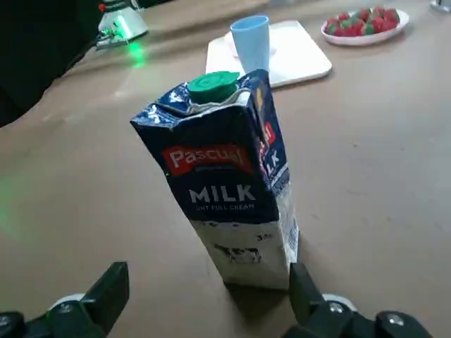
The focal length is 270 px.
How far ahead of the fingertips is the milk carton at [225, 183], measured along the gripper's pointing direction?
2.2 cm
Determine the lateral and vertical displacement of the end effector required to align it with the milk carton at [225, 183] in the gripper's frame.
right: 0.8 cm and up: 4.4 cm
